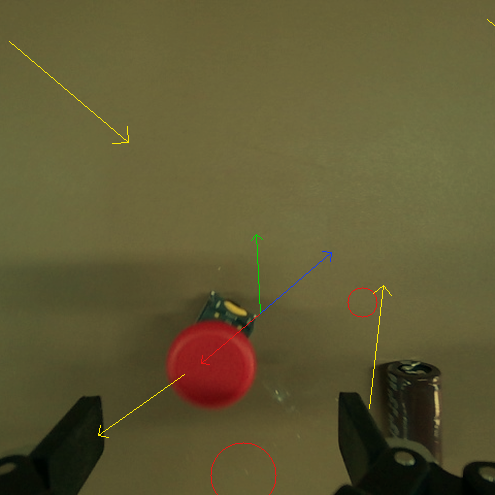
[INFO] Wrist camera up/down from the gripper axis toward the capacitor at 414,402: down
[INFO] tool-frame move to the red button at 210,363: left 0.6 centimetres, then up 1.1 centimetres, then forward 1.5 centimetres
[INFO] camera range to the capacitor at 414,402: 23.4 centimetres
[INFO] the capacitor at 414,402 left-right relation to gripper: right
